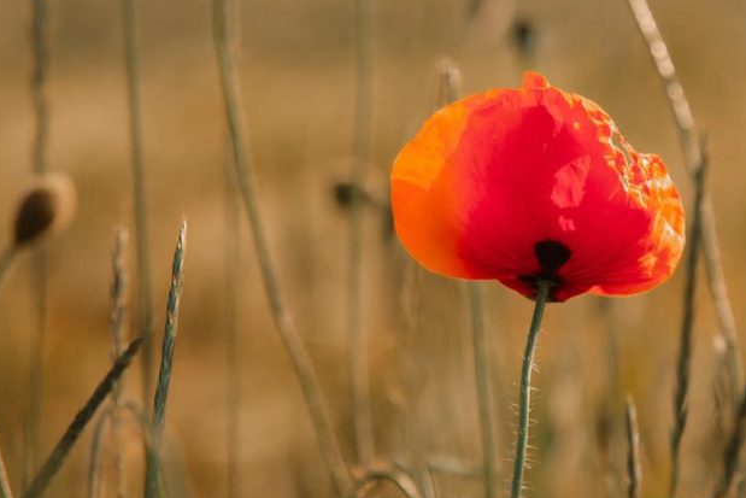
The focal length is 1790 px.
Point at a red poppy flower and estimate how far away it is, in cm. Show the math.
Position in the image: (536, 195)
Endpoints: (394, 162), (681, 229)
Size in pixels = √((681 - 394)² + (229 - 162)²) = 295 px
Real size ≈ 6.5 cm
Depth = focal length × real size / size in pixels = 1790 × 6.5 / 295 = 39.4 cm
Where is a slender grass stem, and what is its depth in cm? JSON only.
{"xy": [41, 62], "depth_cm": 50.2}
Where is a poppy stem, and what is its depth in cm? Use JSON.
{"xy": [516, 464], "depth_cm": 37.0}
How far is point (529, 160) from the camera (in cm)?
39.0
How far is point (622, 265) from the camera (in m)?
0.396
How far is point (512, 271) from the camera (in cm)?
40.1
